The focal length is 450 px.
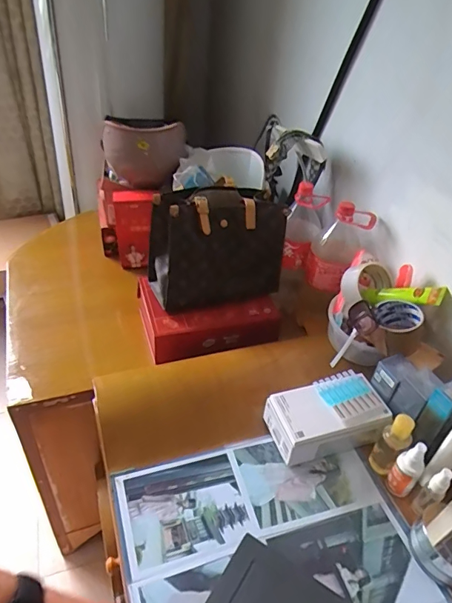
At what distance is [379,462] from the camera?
717 mm

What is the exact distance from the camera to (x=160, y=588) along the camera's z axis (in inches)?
22.07

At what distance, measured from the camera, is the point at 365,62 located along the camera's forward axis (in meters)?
0.91

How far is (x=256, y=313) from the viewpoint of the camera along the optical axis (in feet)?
3.25

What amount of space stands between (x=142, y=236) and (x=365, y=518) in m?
0.86

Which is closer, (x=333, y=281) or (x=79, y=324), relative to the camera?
(x=333, y=281)

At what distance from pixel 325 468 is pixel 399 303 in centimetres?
31.4

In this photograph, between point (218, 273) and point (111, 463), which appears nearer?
point (111, 463)

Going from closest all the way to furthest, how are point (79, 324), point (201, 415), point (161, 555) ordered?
point (161, 555)
point (201, 415)
point (79, 324)

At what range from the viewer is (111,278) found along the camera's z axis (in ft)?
3.87

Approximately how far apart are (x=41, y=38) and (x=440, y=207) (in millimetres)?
1252

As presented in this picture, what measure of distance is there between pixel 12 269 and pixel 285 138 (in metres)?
0.78

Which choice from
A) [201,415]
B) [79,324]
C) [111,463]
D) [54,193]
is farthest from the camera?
[54,193]

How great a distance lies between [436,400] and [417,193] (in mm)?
389

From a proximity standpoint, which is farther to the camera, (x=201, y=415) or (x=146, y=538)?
(x=201, y=415)

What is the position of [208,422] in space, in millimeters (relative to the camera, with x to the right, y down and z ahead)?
(-31, 218, 803)

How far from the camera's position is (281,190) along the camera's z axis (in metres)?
1.26

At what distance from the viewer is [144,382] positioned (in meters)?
0.81

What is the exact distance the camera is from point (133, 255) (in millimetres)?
1227

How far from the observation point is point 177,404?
803 millimetres

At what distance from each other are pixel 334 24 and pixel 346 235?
522 mm

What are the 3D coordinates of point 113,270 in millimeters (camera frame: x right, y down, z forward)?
(-302, -84, 1191)

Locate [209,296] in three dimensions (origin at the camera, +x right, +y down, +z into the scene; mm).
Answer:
(-37, -11, 979)
